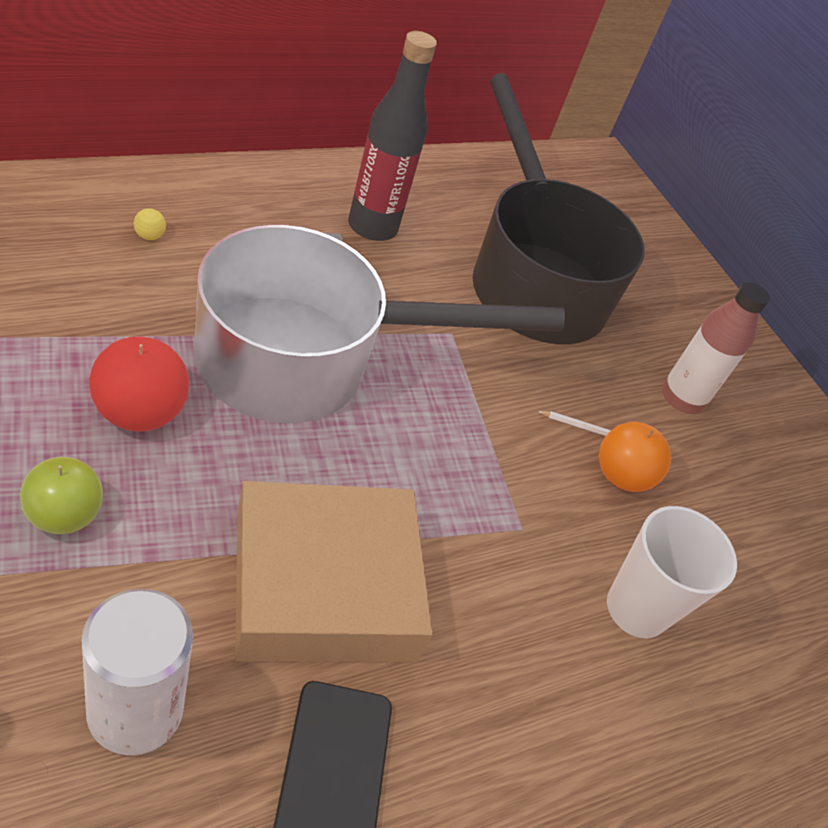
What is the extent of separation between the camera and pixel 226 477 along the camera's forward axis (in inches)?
31.83

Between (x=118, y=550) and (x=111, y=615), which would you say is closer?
(x=111, y=615)

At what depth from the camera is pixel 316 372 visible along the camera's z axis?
2.668 feet

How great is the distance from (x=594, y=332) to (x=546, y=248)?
0.476ft

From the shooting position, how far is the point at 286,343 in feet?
3.024

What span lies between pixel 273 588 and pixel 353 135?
2.790ft

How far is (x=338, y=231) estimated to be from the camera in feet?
3.470

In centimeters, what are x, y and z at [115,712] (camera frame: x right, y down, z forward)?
(-18.8, 18.8, 58.6)

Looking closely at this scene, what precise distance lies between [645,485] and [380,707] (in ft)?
1.110

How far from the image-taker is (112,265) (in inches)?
36.97

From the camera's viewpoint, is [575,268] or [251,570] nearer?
[251,570]

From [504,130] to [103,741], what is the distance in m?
1.124

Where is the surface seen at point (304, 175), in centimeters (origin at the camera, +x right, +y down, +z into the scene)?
(-13.1, -28.5, 110.9)

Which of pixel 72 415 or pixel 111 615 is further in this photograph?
pixel 72 415

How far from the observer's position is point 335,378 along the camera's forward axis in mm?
836

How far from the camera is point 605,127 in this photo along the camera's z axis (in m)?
2.863

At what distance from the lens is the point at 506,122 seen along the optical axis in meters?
1.099
